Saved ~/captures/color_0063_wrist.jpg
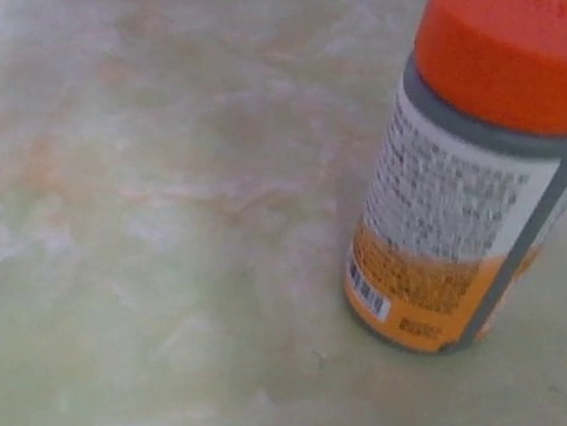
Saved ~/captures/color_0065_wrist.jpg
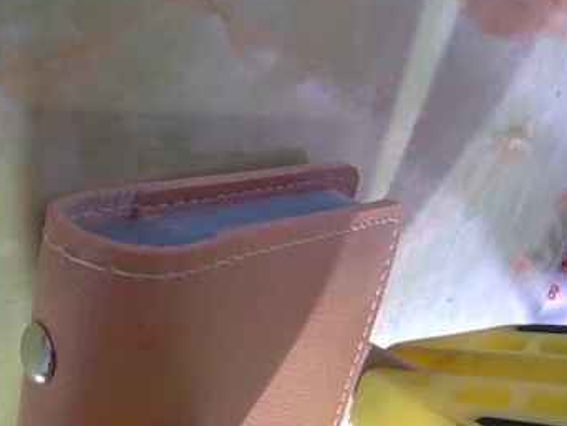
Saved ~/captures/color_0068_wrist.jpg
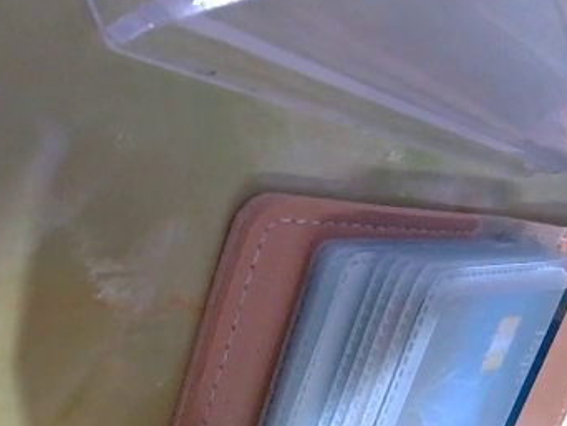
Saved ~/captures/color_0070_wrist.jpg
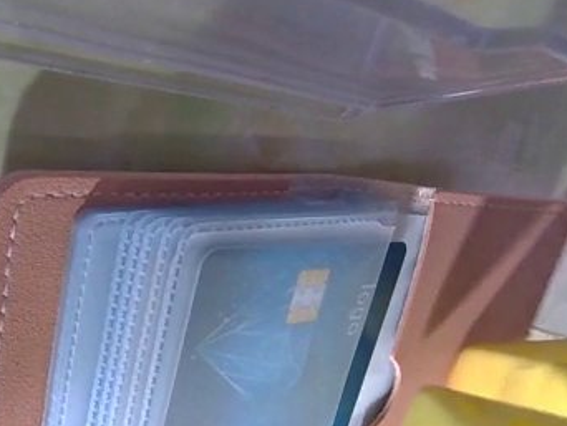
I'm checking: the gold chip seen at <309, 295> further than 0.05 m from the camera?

yes

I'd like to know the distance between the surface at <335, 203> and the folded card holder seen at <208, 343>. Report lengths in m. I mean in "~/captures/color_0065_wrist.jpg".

0.039 m

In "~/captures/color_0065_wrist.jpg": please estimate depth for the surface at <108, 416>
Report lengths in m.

0.073 m

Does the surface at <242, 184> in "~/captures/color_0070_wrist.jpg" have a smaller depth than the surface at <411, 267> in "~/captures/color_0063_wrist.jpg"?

yes

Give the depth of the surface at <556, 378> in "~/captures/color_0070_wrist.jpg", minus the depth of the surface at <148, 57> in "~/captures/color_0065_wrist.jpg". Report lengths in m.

0.086 m

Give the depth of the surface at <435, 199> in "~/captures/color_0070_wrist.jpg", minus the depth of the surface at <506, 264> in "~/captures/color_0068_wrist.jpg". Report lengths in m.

0.034 m

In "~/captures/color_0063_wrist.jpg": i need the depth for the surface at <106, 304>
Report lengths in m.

0.217 m

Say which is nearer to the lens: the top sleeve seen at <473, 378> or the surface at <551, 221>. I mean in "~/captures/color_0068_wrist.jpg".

the top sleeve seen at <473, 378>

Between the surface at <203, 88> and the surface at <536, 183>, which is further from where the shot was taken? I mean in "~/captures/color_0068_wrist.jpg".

the surface at <536, 183>

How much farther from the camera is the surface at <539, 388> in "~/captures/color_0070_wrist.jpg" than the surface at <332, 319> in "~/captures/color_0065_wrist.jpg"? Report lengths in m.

0.055 m

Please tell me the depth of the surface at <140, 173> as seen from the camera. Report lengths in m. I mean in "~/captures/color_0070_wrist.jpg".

0.103 m

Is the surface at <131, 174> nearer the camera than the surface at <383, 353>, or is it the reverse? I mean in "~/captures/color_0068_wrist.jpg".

the surface at <131, 174>

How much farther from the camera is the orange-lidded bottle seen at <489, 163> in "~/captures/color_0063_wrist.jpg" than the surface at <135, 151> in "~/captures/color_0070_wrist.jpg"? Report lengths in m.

0.059 m

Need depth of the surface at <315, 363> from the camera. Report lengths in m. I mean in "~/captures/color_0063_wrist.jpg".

0.210 m

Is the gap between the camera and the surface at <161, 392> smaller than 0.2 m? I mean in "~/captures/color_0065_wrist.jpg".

yes

